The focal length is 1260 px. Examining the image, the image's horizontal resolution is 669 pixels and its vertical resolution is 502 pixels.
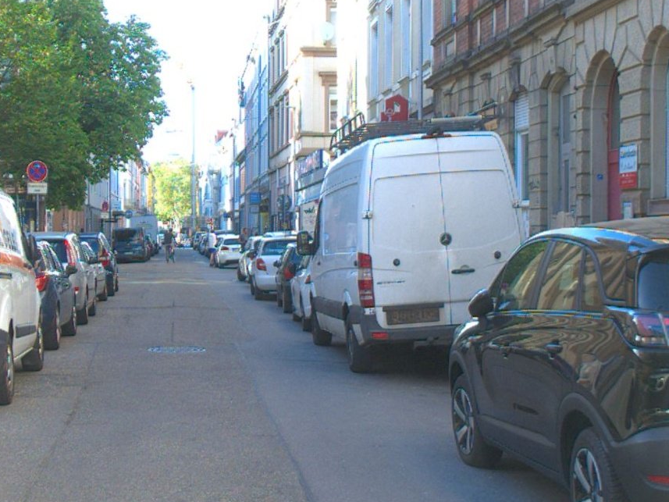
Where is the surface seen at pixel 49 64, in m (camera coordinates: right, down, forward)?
(-9.57, -5.98, 41.64)

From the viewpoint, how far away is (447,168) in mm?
14213

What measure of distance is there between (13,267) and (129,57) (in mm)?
44955

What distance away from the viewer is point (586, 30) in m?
18.9

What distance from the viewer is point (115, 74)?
53849 millimetres

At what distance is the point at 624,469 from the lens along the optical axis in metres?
6.11

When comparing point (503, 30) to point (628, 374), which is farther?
point (503, 30)

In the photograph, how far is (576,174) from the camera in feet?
63.7

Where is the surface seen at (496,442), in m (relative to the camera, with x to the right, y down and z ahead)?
(1.09, 1.23, 8.68)

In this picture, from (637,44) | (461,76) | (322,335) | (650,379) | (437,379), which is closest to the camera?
(650,379)

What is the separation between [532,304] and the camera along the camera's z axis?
756cm

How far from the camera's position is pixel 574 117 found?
1948 cm

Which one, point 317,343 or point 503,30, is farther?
point 503,30

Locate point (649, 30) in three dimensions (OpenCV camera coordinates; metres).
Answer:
(3.99, -2.69, 16.51)

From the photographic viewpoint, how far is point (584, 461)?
6672 mm

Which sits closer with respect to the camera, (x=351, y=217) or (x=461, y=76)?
(x=351, y=217)

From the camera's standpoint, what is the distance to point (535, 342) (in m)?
7.37

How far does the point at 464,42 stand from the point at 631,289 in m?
20.4

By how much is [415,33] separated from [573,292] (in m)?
25.6

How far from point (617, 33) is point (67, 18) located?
38629 mm

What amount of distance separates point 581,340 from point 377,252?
751 centimetres

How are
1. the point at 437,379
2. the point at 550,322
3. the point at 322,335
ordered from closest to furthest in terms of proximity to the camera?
1. the point at 550,322
2. the point at 437,379
3. the point at 322,335

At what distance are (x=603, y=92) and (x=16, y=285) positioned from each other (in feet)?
33.8
